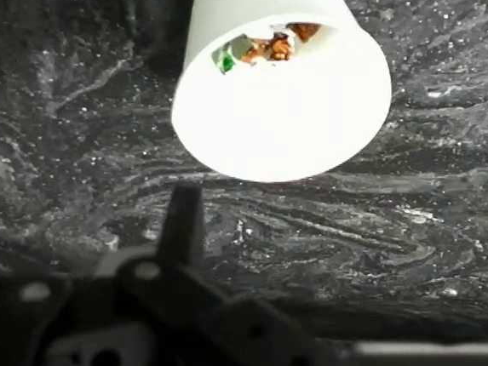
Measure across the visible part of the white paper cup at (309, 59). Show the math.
Physical span ≈ 8.2 cm
Edges: (188, 36), (389, 75)
Span in the image = √((389 − 188)² + (75 − 36)²) = 205 px
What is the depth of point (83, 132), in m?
0.40
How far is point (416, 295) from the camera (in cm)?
58.9
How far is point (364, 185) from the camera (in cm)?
47.0
